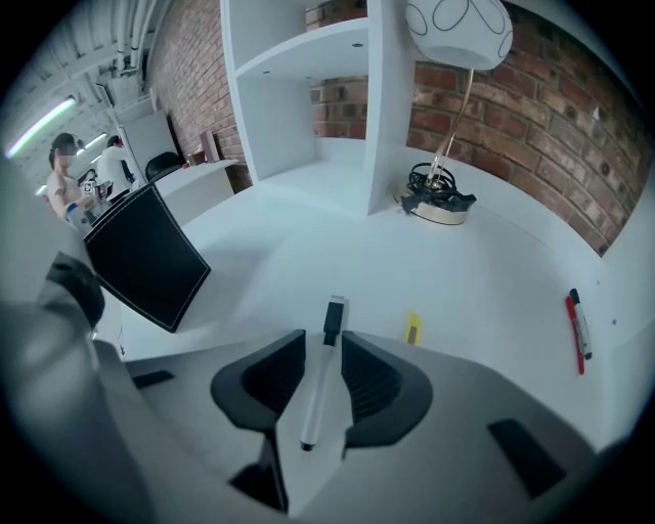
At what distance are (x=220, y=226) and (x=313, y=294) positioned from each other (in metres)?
0.206

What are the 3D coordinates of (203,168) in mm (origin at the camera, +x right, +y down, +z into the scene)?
(-797, -563, 750)

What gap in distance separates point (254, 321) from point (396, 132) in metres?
0.322

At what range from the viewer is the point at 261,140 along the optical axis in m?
0.277

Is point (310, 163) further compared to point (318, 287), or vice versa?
point (310, 163)

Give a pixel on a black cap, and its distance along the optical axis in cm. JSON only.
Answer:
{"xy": [334, 318], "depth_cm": 11.6}

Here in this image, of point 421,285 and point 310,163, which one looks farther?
point 310,163

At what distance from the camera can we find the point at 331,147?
1.301 ft

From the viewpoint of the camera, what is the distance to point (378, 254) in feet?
0.570

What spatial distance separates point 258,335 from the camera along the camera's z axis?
115mm

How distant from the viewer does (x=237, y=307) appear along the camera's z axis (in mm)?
132

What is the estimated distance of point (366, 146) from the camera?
16.2 cm

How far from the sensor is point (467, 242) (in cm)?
18.5

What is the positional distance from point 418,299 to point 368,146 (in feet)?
0.590

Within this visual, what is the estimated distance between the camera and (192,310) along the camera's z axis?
0.414ft

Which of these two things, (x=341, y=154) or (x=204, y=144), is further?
(x=204, y=144)

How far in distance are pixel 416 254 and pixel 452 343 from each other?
0.346 ft

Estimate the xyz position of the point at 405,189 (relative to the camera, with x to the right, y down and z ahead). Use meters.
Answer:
(0.136, -0.114, 0.237)
